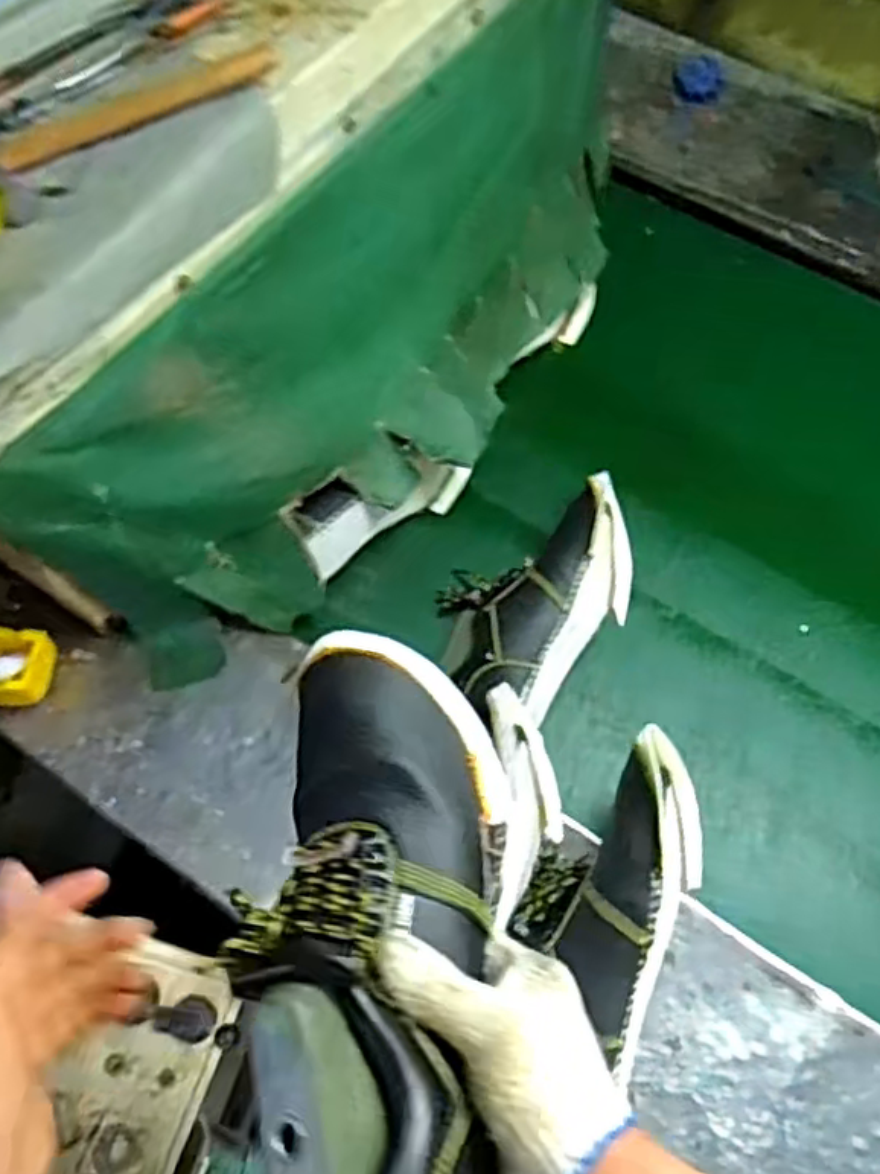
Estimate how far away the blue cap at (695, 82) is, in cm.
126.5
